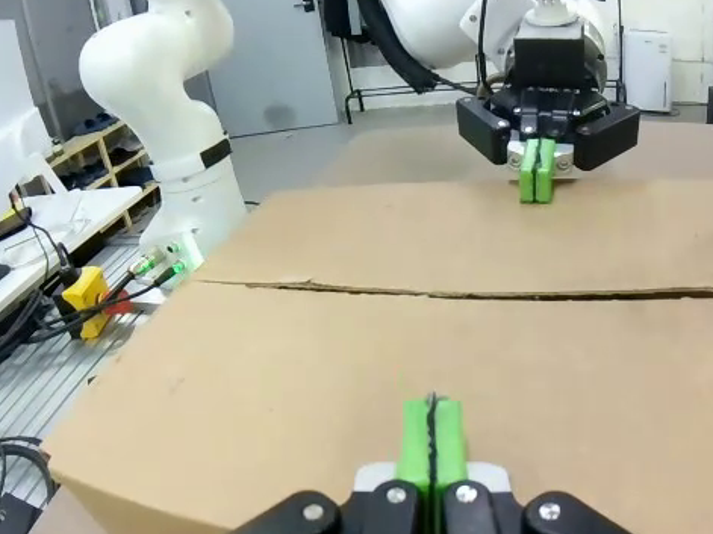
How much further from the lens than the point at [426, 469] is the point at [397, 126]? 364.3cm
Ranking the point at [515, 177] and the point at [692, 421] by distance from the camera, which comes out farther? The point at [515, 177]
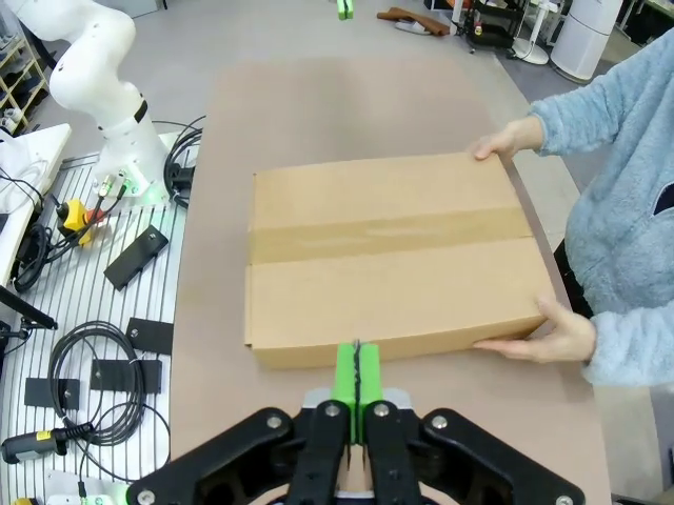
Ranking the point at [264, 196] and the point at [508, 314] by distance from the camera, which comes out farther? The point at [264, 196]
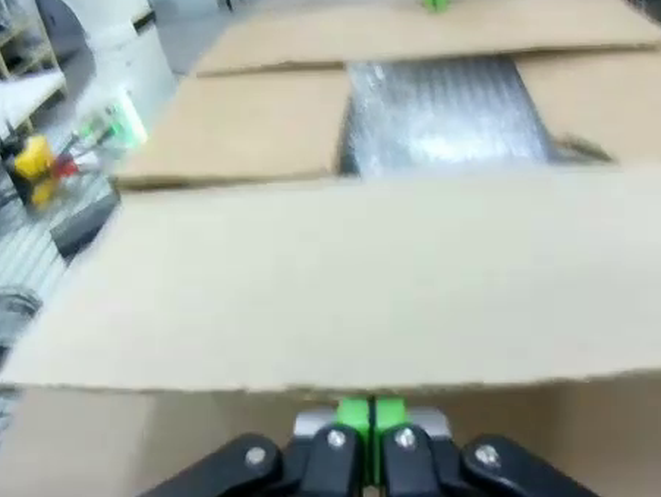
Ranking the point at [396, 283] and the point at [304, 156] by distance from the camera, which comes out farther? The point at [304, 156]
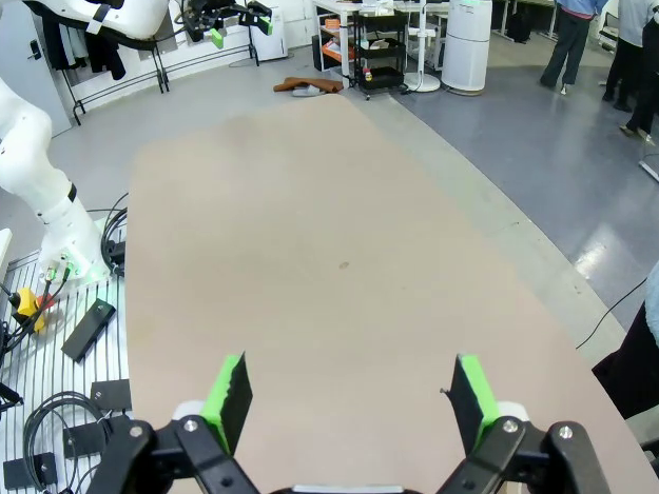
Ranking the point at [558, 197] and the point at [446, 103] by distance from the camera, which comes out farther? The point at [446, 103]
